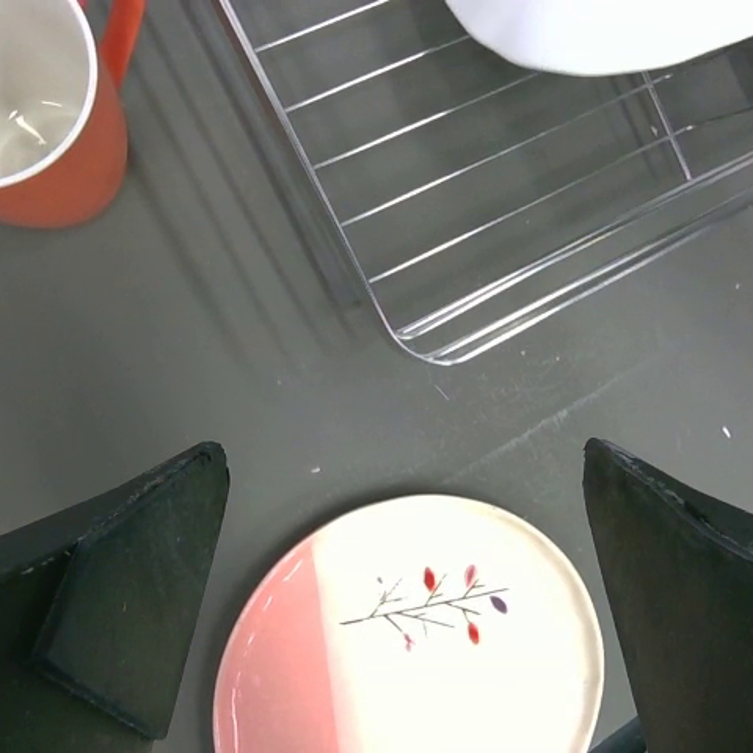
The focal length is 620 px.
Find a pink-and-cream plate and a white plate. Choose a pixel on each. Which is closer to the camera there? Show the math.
Pink-and-cream plate: at (424, 626), depth ≈ 32.3 cm
White plate: at (581, 38), depth ≈ 27.8 cm
Comparison: 27.8 < 32.3
Closer: white plate
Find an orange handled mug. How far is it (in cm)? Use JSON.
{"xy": [5, 110], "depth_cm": 27.1}
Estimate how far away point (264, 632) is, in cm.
30.2
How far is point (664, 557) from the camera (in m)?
0.101
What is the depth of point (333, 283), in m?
0.317
